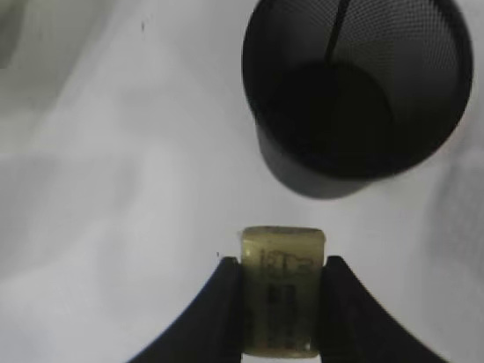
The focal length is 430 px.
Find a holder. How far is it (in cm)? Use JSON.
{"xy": [357, 81], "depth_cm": 24.4}
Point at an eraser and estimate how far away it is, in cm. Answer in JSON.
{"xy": [282, 293], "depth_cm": 10.7}
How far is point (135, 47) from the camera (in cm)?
25.6
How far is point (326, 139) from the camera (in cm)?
24.2
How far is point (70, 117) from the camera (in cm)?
25.4
